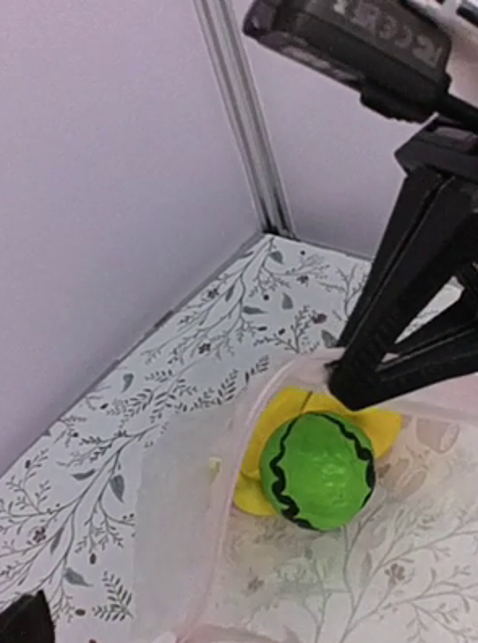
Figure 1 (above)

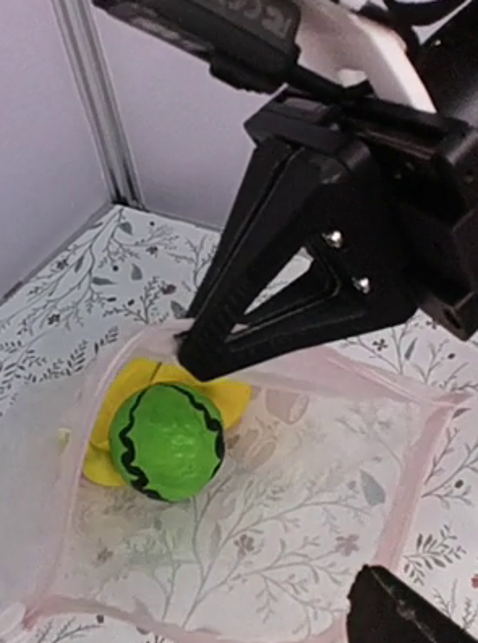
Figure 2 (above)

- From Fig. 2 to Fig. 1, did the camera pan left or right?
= left
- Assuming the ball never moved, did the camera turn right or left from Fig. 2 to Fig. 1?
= left
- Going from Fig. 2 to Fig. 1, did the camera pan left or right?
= left
